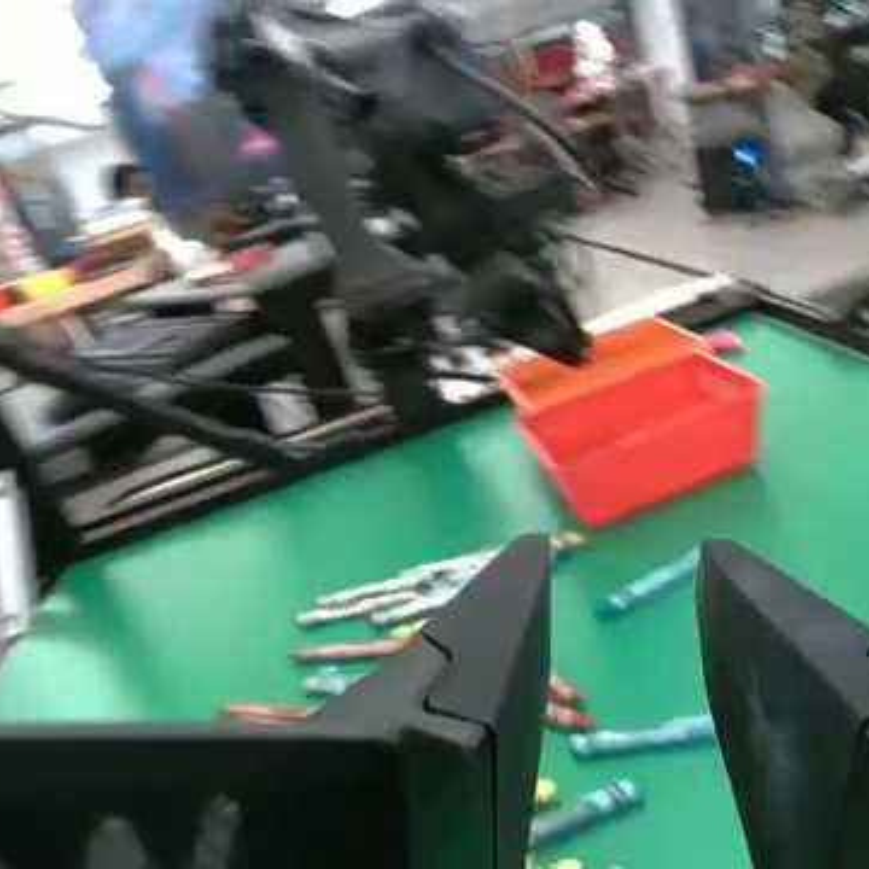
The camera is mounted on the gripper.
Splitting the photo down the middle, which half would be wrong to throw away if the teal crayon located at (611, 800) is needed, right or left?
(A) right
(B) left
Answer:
A
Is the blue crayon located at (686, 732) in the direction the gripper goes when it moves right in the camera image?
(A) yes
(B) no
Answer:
A
